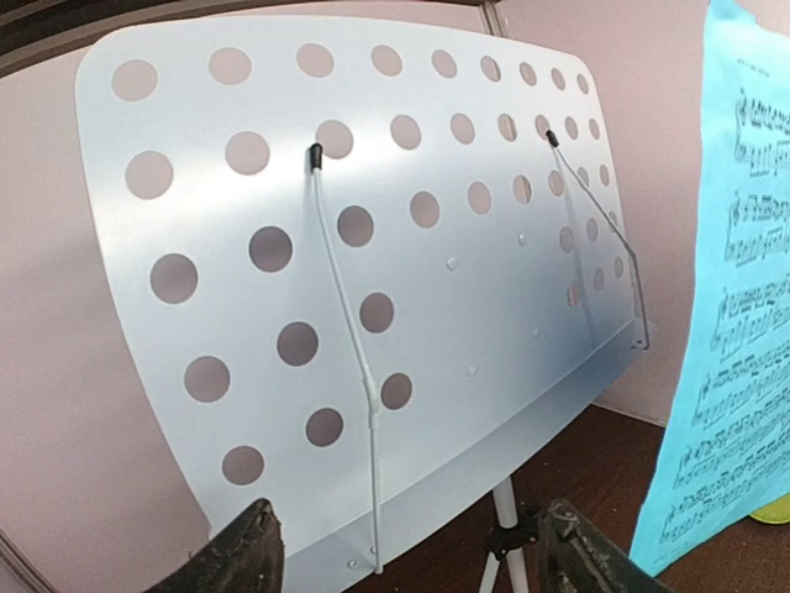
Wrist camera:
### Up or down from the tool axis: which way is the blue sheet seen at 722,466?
Down

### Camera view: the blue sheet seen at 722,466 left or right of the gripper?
Right

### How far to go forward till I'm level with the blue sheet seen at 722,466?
Around 5.7 cm

